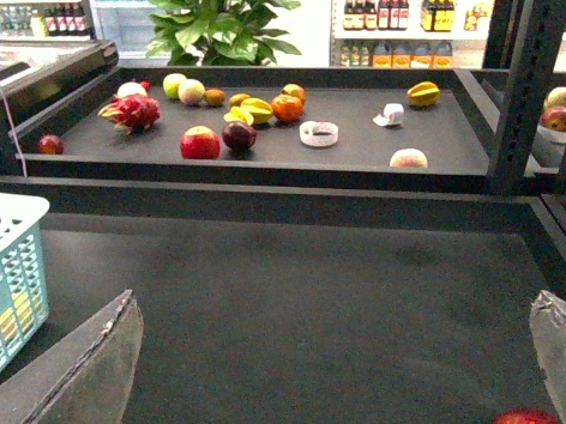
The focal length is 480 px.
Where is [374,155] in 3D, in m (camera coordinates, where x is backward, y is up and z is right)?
(-1.138, 0.137, 0.219)

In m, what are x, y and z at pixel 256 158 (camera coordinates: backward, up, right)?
(-1.140, 0.128, -0.064)

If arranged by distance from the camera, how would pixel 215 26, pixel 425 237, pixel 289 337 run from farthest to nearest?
pixel 215 26 → pixel 425 237 → pixel 289 337

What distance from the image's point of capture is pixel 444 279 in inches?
30.21

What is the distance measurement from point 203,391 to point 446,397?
30.0cm

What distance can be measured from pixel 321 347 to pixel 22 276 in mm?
400

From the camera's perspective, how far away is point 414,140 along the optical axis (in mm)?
1205

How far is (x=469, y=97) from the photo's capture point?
131.1 centimetres

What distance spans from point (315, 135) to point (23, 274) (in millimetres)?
789

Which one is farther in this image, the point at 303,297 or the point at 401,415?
the point at 303,297

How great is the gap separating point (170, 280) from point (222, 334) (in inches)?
5.92

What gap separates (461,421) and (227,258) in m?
0.44

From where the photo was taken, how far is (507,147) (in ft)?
2.74

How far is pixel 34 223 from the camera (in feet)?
1.90

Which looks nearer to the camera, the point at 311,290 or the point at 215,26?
the point at 311,290

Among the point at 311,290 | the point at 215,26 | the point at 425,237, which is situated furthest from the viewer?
the point at 215,26

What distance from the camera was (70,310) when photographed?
72.5cm

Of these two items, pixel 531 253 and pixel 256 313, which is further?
pixel 531 253

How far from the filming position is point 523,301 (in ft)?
2.37

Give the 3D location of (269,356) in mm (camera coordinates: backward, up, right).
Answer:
(-648, -194, -18)

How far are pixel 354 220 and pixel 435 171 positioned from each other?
198 millimetres

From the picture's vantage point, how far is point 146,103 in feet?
4.20

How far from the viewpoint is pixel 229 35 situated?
228.4 cm
